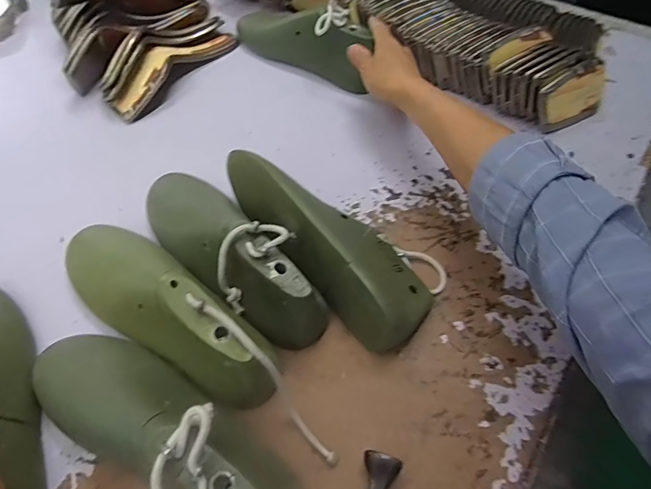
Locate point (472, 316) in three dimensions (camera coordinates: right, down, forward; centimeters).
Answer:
(13.9, 6.8, 39.3)

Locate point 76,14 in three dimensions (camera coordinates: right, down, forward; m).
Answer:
(-0.364, -0.336, 0.609)

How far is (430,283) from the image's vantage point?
1.370 ft

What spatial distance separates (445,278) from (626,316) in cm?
18.6

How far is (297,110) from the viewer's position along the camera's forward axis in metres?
0.59

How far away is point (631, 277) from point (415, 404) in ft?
0.61

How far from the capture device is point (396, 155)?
0.52m

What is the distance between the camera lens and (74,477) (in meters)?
0.33

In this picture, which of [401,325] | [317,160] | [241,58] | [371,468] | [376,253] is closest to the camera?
[371,468]

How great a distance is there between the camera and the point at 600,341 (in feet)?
0.81

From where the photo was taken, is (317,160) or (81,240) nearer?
(81,240)

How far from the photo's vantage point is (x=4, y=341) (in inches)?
14.02

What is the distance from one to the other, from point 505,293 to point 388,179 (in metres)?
0.18

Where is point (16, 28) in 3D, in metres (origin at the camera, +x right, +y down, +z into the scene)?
(-0.521, -0.364, 0.703)

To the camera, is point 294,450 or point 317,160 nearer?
point 294,450

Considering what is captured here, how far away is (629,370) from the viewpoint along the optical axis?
0.755 ft

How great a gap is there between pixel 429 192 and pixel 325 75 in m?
0.25

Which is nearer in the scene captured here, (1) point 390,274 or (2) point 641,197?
(1) point 390,274

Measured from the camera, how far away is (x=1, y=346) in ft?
1.15

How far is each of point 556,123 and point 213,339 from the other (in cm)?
47.6

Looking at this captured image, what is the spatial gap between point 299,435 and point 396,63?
1.260ft

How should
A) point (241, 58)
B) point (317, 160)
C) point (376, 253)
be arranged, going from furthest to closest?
point (241, 58) → point (317, 160) → point (376, 253)

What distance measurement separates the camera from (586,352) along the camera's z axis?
0.26m
